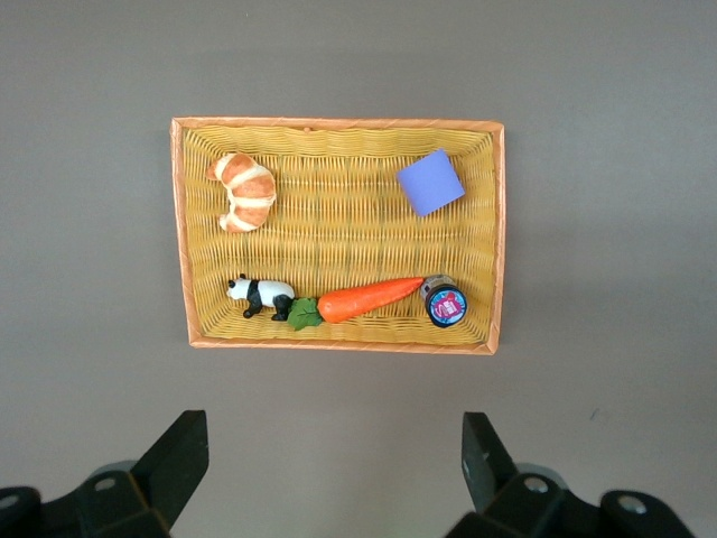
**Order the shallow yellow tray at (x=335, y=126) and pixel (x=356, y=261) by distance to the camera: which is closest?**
The shallow yellow tray at (x=335, y=126)

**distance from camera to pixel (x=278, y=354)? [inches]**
24.4in

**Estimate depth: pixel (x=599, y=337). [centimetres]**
60.5cm

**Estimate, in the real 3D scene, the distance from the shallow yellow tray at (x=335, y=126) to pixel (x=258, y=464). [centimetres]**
49.8cm

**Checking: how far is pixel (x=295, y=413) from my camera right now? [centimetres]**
63.5cm

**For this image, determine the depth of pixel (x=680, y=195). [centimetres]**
57.0cm

